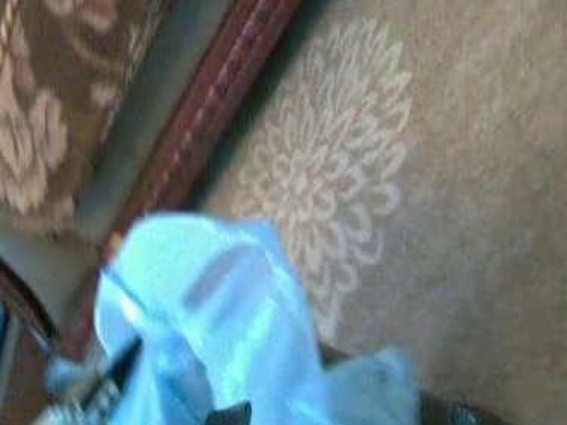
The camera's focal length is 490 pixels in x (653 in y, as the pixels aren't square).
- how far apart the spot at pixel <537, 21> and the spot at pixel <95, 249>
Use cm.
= 84.0
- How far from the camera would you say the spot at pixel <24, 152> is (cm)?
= 79.0
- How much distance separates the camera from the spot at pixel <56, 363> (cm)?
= 154.1
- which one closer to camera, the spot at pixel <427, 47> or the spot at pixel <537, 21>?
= spot at pixel <537, 21>
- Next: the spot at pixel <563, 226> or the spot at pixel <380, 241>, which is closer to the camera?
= spot at pixel <563, 226>
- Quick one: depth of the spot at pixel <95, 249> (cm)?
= 101.1
